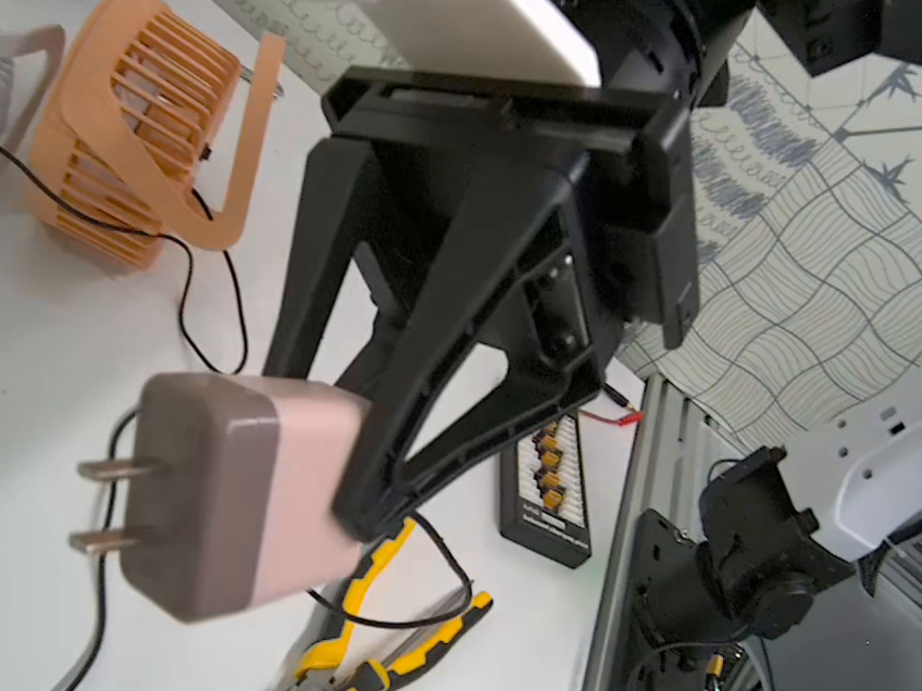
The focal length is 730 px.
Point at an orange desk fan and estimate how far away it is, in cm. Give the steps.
Pixel: (148, 80)
Endpoints: (122, 224), (194, 27)
Size in pixels = √((194 - 122)² + (224 - 27)²) = 210 px
Real size ≈ 10.3 cm
Distance = focal length · real size / size in pixels = 730 · 10.3 / 210 = 35.8 cm
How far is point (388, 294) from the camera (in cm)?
20.4
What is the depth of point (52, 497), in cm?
33.9
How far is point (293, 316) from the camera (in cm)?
18.3
